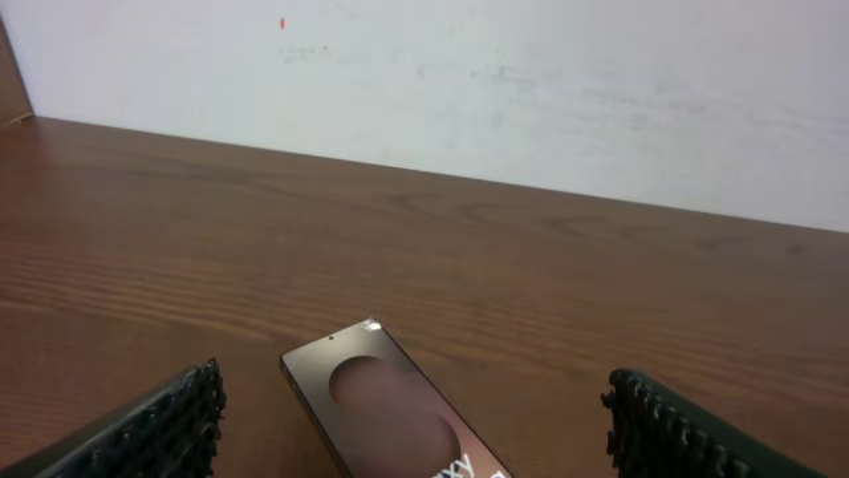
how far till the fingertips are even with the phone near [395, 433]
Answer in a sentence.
Projected onto the approach axis, the distance from the fingertips to the phone comes to 109 mm.
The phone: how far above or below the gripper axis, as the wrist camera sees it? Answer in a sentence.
In the wrist camera image, the vertical offset of the phone from the gripper's pointing line is 145 mm down.
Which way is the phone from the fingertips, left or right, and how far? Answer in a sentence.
The side-to-side move that centers the gripper on the phone is 19 mm to the left.
